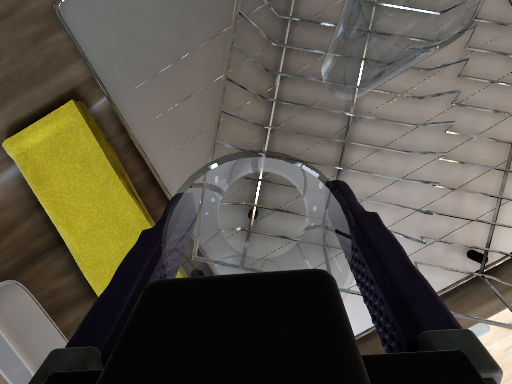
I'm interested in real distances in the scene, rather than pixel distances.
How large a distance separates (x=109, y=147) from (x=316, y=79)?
0.730ft

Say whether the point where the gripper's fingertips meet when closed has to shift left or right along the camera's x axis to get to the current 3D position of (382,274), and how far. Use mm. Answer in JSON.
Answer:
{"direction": "right", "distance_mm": 36}

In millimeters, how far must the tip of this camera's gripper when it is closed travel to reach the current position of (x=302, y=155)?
165

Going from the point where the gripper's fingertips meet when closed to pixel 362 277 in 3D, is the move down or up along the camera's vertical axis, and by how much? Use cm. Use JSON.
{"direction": "down", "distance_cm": 2.4}

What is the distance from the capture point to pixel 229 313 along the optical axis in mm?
42

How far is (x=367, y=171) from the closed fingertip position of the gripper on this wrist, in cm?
16.8

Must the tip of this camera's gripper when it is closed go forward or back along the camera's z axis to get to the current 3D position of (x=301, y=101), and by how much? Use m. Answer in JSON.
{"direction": "forward", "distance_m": 0.149}

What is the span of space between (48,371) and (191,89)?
292mm

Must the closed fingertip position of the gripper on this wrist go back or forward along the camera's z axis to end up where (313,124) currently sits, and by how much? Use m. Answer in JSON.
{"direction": "forward", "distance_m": 0.150}

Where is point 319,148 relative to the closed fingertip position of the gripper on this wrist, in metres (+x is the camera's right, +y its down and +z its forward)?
(0.064, -0.050, 0.151)

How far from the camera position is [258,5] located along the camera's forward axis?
1.023ft

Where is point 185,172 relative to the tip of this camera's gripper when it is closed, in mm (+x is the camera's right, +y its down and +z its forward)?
(-77, -25, 160)

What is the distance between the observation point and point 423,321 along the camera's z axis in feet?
0.25

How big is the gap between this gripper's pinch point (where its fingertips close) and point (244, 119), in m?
0.13

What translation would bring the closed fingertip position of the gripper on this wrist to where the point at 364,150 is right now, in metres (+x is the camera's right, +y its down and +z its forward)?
(0.110, -0.047, 0.149)

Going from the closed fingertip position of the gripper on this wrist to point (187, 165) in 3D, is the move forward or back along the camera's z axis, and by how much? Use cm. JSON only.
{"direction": "forward", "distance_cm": 15.9}

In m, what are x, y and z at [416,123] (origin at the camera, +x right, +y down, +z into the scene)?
(0.163, -0.070, 0.314)

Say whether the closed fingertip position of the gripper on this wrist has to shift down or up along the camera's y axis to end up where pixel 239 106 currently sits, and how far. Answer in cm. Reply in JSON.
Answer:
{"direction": "up", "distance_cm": 9.3}

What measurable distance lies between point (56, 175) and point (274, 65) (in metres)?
0.26

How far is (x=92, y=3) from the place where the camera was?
12.57 inches
